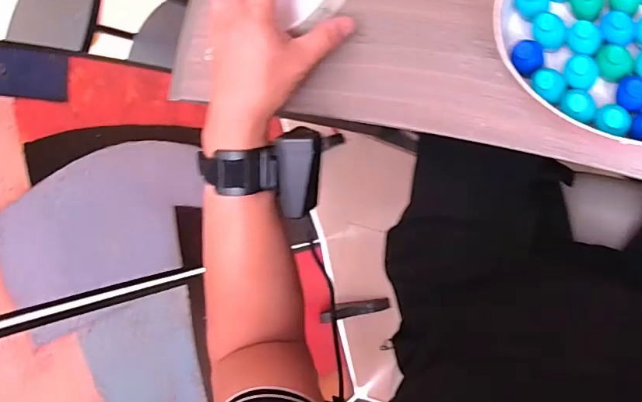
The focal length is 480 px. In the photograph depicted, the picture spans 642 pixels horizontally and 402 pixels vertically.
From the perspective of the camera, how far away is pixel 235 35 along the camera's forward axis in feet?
1.194

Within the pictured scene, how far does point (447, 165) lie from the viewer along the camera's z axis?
0.543m

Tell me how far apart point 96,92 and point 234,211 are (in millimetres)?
495

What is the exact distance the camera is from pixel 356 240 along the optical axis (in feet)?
3.743

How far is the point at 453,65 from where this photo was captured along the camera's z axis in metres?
0.358

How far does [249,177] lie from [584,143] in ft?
0.845

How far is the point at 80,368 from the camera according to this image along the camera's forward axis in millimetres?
552

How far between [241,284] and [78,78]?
0.540 meters

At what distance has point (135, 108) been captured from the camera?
76.9 cm

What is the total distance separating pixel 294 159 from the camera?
0.368 meters

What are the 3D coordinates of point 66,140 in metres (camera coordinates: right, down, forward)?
(-0.390, -0.096, 0.648)

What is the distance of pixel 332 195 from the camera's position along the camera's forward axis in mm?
1170

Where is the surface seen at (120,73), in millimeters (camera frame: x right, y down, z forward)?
(-367, -226, 783)

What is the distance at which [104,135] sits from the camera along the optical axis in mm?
703

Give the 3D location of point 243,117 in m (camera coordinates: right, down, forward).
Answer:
(-0.062, -0.065, 0.367)
